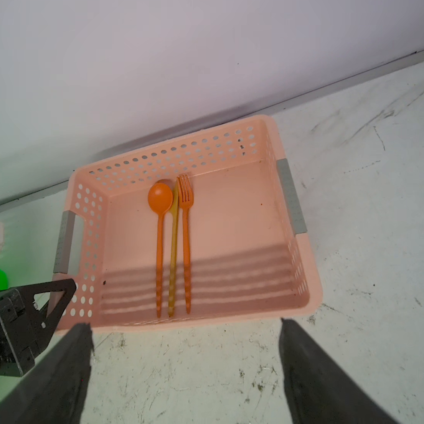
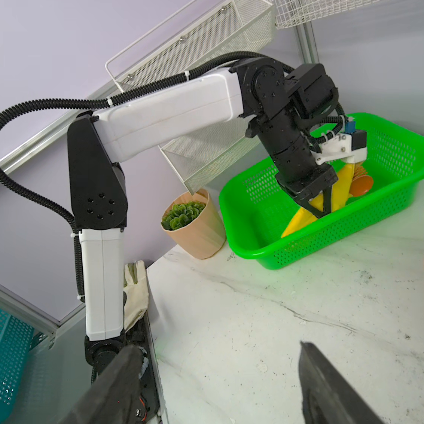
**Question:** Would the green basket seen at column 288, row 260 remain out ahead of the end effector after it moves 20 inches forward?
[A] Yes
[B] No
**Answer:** B

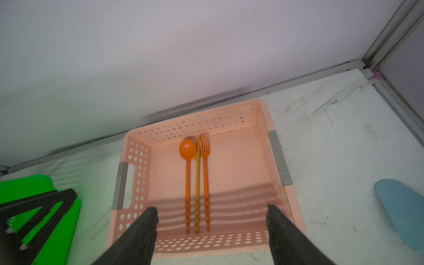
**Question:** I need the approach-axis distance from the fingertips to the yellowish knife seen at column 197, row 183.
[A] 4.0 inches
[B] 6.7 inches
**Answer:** B

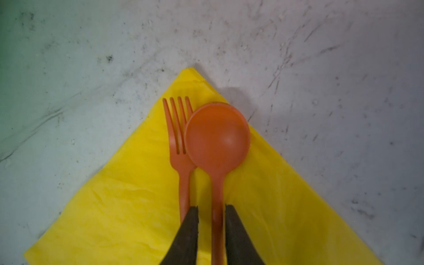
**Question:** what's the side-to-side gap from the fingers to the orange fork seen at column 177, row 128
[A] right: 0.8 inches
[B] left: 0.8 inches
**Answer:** B

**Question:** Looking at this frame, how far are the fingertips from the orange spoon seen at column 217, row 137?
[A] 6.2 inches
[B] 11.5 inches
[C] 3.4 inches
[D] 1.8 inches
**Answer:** D

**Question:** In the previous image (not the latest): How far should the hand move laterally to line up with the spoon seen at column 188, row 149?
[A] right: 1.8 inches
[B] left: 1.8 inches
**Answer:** B

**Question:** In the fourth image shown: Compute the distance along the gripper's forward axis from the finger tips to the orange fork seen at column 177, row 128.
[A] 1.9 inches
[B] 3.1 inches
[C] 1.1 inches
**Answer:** C

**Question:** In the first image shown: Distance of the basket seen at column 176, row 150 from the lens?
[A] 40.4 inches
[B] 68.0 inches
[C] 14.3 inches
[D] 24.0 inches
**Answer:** C

